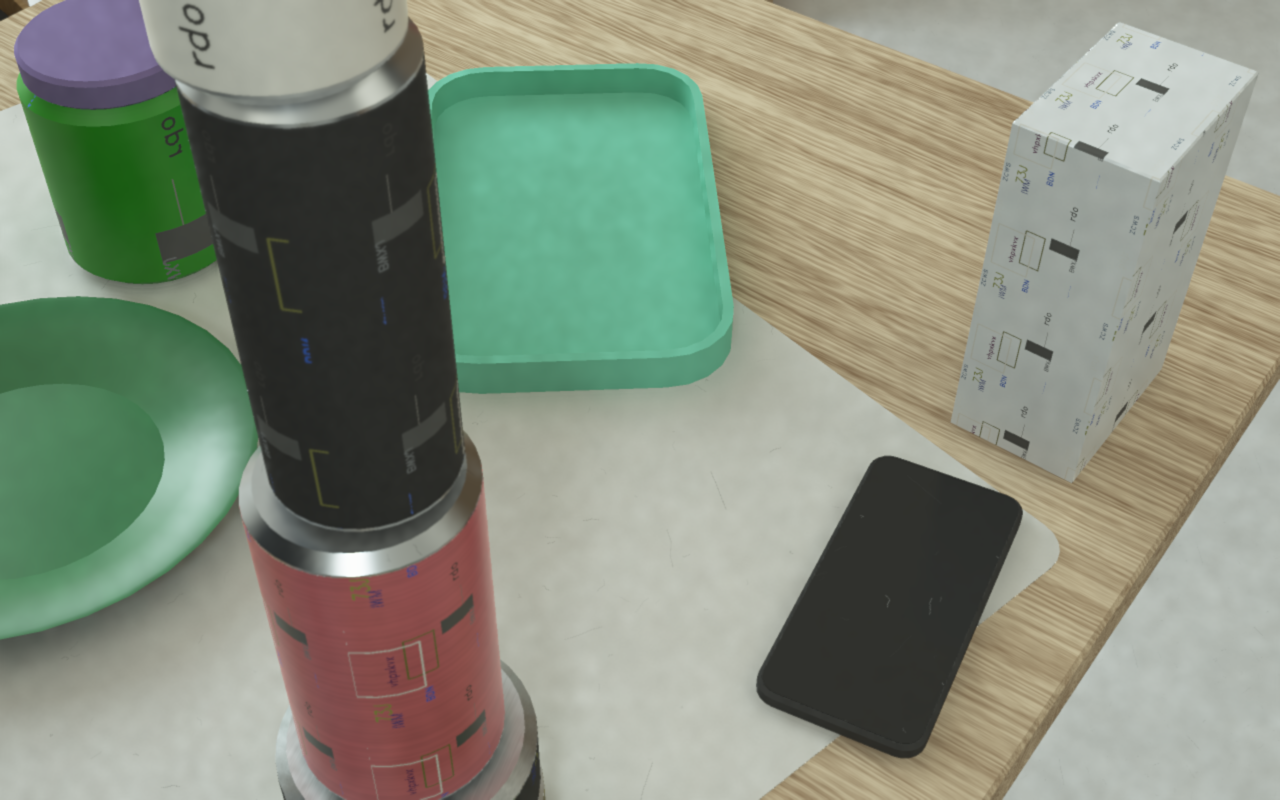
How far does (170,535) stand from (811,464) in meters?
0.273

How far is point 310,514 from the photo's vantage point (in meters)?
0.407

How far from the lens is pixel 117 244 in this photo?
29.65 inches

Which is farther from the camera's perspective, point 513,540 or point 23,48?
point 23,48

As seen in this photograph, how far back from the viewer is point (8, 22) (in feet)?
3.117

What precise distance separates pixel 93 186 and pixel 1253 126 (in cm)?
186.3

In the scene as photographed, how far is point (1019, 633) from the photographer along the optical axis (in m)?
0.631

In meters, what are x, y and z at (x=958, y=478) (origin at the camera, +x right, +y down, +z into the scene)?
(0.137, 0.034, 0.679)

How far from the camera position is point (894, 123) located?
0.882 metres

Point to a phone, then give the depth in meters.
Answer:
[891,606], 0.629 meters

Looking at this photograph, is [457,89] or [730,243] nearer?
[730,243]

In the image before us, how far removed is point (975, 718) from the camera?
602mm

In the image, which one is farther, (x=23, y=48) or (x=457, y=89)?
(x=457, y=89)

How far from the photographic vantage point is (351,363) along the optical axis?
367 millimetres

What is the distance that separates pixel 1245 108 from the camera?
63.6 centimetres

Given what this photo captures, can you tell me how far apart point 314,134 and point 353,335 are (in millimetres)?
56

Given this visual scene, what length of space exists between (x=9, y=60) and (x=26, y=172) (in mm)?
117

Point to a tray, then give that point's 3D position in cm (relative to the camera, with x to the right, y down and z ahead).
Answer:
(580,228), at (-3.0, -8.8, 80.7)

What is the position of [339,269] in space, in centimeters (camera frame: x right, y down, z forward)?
(-6.6, -2.9, 34.8)
